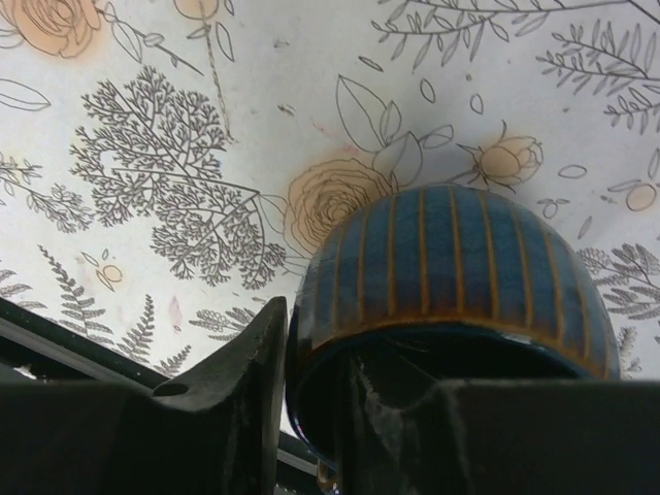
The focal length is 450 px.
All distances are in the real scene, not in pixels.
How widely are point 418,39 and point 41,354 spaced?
0.646 feet

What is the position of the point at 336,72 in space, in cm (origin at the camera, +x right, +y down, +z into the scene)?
(0.2, -5.1, 13.2)

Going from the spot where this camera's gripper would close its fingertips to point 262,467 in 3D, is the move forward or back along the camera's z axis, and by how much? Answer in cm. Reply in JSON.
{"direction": "back", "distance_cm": 4.5}

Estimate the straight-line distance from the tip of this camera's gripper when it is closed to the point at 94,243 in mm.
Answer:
83

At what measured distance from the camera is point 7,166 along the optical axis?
14.7 centimetres

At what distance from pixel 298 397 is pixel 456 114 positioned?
94 millimetres

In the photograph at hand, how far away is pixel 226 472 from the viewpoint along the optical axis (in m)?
0.06

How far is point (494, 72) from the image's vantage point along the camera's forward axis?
0.433 feet

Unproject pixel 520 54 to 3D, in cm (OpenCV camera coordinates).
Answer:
(5.4, -5.5, 12.9)

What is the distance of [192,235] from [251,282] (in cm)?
2.8

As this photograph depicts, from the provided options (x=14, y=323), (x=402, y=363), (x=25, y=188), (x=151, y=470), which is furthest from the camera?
(x=14, y=323)

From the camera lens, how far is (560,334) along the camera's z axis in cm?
9.5

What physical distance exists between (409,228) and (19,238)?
0.475 feet

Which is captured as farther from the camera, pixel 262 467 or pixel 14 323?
pixel 14 323

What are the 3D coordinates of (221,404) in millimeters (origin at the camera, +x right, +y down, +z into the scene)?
(-16, 23, 63)

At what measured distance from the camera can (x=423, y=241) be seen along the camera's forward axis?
0.345 feet

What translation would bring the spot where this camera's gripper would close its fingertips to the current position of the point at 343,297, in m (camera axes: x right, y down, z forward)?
(0.011, -0.008, -0.045)

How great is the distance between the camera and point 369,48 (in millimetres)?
129

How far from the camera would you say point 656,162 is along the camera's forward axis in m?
0.14

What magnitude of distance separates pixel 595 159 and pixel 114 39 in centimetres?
15.1

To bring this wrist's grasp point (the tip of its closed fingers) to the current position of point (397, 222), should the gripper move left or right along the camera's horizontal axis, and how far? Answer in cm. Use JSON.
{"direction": "right", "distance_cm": 2.5}

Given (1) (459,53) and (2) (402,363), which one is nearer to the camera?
(2) (402,363)

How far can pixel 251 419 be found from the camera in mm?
87

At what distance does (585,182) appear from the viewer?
0.15 meters

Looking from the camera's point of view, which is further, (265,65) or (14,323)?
(14,323)

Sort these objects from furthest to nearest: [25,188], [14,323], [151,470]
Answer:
[14,323]
[25,188]
[151,470]

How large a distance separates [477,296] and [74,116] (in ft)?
0.43
